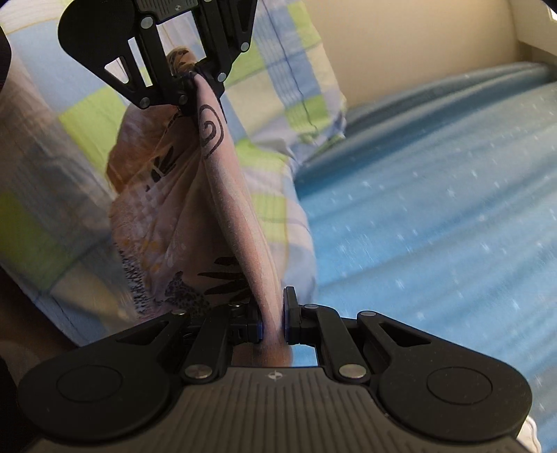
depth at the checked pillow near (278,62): 0.678 m
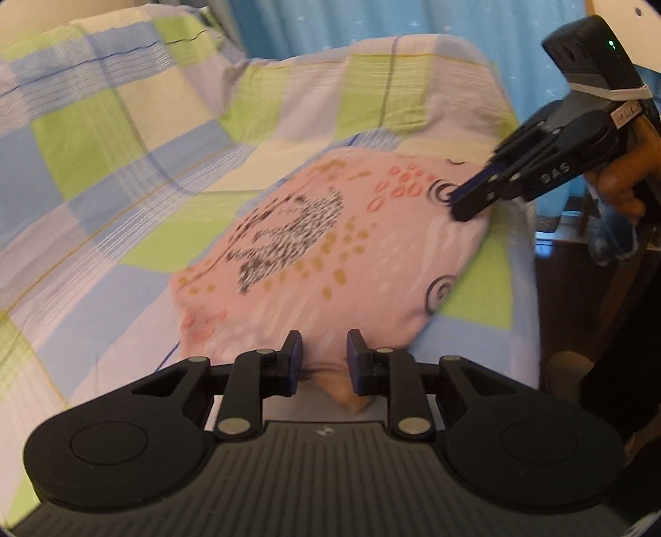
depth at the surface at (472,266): 0.213 m
